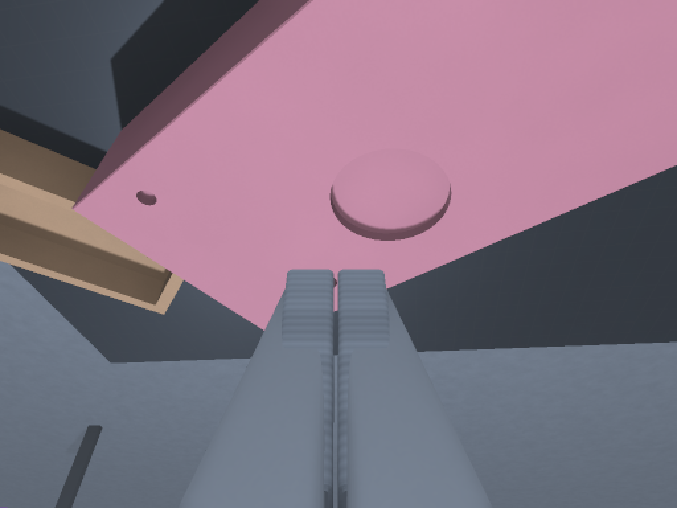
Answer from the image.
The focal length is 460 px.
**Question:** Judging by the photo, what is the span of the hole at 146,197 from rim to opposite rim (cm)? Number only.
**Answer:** 0.7

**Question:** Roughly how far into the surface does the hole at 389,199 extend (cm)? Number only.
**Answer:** 0.4

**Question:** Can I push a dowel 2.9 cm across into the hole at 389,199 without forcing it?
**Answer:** Yes.

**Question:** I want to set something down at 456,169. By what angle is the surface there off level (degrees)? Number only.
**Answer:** 0

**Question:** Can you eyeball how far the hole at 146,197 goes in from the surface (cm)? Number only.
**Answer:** 0.3

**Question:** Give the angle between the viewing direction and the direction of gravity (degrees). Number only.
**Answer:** 48

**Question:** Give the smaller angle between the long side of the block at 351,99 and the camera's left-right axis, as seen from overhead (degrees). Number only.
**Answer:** 38

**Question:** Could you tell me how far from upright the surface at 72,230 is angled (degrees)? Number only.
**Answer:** 90

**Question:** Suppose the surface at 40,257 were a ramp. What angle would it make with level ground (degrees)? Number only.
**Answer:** 90

